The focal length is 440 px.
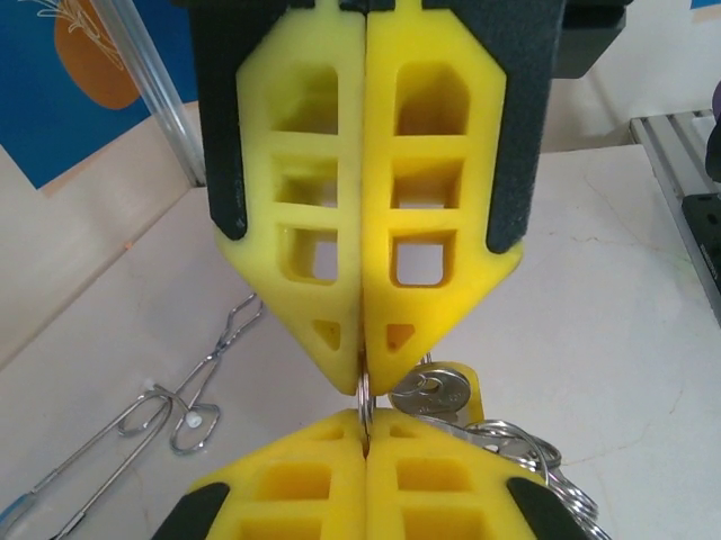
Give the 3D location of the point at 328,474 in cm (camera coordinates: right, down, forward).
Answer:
(-0.5, 3.3, 7.1)

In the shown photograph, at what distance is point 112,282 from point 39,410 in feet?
0.670

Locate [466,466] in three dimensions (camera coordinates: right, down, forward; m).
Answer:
(0.017, 0.031, 0.069)

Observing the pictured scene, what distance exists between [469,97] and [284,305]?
0.141ft

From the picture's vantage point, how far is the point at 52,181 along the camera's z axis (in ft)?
1.982

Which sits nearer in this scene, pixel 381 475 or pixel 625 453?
pixel 381 475

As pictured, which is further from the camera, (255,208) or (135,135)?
(135,135)

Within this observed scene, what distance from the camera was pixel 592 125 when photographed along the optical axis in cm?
61.6

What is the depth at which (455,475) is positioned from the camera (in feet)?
0.236

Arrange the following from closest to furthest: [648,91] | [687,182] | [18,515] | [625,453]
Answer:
[625,453]
[18,515]
[687,182]
[648,91]

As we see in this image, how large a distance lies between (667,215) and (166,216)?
2.254 feet

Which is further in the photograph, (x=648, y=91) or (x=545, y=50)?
(x=648, y=91)

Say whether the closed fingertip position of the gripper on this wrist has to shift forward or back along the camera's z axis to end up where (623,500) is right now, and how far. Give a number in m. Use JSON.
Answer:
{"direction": "forward", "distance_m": 0.159}

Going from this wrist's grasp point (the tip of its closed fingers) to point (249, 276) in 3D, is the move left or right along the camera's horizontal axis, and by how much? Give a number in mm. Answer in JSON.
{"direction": "left", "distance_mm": 20}

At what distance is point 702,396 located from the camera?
0.942 ft

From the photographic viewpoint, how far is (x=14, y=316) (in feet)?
1.820

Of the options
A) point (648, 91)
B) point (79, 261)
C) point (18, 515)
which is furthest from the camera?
point (79, 261)

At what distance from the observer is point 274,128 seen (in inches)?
2.64

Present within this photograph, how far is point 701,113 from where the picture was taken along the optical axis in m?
0.564

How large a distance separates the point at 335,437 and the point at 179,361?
0.403 meters

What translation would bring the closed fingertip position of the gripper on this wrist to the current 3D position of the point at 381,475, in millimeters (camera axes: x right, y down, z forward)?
(1, -4, -27)

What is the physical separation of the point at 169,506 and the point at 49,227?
18.13 inches

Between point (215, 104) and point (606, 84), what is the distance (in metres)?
0.656

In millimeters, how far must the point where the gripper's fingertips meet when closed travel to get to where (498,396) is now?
257

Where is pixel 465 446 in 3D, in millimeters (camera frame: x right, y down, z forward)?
(18, 30, 75)

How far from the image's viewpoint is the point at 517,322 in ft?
1.225

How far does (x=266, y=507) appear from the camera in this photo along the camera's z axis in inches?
2.36
